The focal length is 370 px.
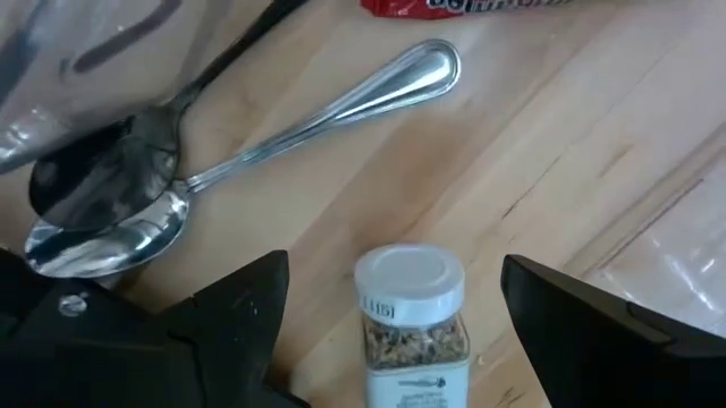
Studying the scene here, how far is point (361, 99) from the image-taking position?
0.147 metres

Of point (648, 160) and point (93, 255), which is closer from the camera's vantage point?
point (93, 255)

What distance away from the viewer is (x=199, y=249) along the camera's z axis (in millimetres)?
163

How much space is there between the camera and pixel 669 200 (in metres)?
0.178

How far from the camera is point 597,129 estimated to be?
0.534ft

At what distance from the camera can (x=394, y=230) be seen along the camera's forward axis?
0.555 ft

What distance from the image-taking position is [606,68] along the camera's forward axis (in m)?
0.154

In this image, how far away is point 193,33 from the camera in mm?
134

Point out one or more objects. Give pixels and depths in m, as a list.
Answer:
- metal spoon (272, 143): 0.150 m

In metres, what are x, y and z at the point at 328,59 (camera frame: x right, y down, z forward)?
(-0.013, -0.056, 0.142)

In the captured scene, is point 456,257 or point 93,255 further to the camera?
point 456,257

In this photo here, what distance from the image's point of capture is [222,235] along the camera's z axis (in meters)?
0.161

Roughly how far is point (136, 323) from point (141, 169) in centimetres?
6.3

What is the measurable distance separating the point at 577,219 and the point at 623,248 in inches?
1.31

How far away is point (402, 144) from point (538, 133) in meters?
0.061

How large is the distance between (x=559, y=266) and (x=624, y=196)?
4.5 centimetres

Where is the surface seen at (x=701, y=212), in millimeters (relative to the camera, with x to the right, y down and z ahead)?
(169, 3, 183)
